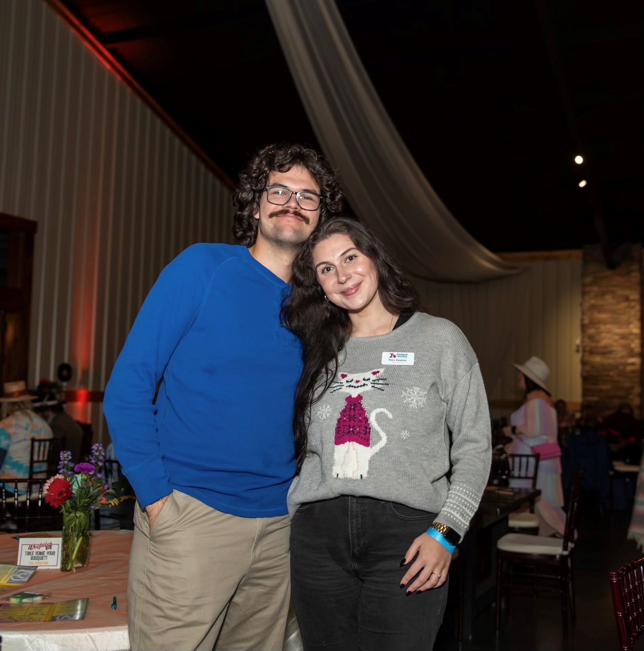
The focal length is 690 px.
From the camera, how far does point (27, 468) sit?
491 cm

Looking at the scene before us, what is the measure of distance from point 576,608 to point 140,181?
730 centimetres

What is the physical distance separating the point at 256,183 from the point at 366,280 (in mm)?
427

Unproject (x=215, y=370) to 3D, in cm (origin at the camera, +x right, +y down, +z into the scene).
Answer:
(-23, 10, 148)

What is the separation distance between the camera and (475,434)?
1416mm

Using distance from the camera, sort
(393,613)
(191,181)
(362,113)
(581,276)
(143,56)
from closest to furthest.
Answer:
(393,613), (362,113), (143,56), (191,181), (581,276)

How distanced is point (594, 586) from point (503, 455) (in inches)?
45.3

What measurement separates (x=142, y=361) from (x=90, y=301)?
7.29 metres

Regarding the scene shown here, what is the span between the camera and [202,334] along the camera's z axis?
1.50 m

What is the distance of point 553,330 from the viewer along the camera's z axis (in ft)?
39.4

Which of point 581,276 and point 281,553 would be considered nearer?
point 281,553

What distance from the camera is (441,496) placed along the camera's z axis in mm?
1412

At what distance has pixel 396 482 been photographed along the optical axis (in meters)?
1.38

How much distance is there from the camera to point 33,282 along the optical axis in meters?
7.51

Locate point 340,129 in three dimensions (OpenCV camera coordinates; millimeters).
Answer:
(125, -1348, 4730)

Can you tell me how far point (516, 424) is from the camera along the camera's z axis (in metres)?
5.30

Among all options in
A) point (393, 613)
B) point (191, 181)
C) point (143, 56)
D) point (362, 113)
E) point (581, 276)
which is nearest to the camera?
point (393, 613)

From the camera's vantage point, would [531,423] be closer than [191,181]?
Yes

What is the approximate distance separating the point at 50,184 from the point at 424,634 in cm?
750

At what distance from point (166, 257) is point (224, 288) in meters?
8.35

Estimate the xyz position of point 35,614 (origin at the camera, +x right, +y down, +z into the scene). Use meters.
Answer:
(-0.66, 0.67, 1.58)

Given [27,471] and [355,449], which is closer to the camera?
[355,449]

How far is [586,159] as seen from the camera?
7852mm
